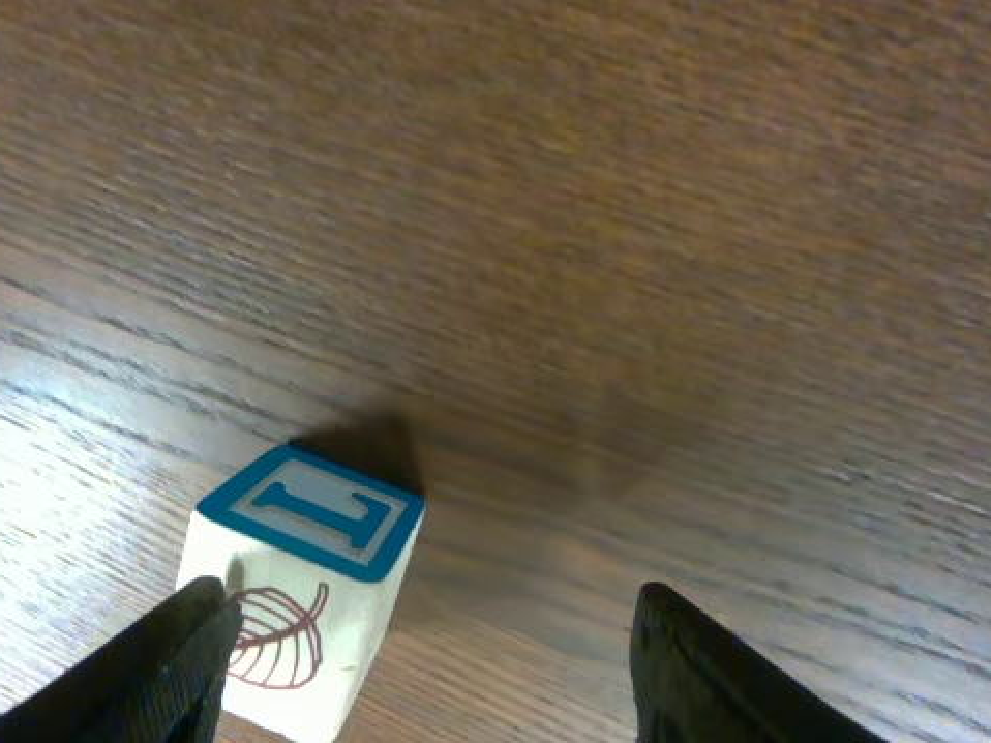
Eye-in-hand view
Which way is the top block at pixel <325, 514>, left or right of the gripper jaws?
Answer: Left.
What's the approach-axis offset to the top block at pixel <325, 514> from the fingertips?
Answer: 0.5 in.
Looking through the gripper camera, what's the vertical distance between the gripper's aim line and the top block at pixel <325, 514>?
Answer: 0.3 in up.
